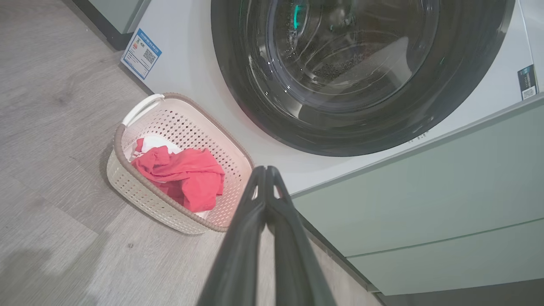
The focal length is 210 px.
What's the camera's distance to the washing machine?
roughly 47.2 centimetres

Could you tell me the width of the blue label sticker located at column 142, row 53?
roughly 7.6 centimetres

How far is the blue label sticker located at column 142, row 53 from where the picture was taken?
roughly 50.6 centimetres

